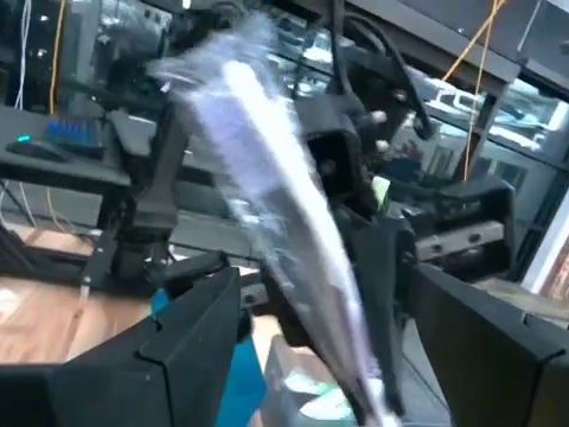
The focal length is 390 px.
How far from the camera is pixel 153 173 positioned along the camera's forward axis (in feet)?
1.818

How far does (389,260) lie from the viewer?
0.556 ft

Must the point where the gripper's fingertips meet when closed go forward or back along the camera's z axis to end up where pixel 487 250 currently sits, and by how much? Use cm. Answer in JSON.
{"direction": "forward", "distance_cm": 9.5}

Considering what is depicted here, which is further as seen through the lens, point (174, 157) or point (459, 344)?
point (174, 157)

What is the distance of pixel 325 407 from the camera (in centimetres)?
37.9

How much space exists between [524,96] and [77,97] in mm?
4280

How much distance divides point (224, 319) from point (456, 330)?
0.051m

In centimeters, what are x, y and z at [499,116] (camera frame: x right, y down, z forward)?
(224.7, -100.9, 391.0)

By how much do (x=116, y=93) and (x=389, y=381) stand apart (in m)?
3.557

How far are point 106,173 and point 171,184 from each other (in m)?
0.516

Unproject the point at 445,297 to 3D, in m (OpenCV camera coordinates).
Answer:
(0.036, 0.019, 0.084)

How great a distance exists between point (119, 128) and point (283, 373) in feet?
3.171

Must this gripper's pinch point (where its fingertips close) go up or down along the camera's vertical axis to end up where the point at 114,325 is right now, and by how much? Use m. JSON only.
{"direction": "down", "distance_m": 0.135}

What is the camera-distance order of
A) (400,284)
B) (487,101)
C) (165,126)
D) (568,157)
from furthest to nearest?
(568,157), (487,101), (165,126), (400,284)

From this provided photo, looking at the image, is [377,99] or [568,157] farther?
[568,157]

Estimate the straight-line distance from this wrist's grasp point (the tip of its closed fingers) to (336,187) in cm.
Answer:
10.1

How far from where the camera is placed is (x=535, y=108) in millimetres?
3984

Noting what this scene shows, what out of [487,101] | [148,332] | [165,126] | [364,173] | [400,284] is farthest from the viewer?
[487,101]

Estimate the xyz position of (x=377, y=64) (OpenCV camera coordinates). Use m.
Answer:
(0.057, -0.091, 0.231)

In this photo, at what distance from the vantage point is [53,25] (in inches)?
116.73

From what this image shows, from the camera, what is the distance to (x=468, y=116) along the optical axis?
381.9 centimetres

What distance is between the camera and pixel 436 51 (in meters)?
3.516

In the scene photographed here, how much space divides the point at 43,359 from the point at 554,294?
5.411 meters

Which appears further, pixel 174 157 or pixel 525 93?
pixel 525 93

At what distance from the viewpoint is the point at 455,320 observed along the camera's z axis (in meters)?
0.080

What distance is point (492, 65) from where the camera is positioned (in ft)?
11.997

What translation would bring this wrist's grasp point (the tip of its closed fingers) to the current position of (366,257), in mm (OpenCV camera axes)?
(24, 2, 63)
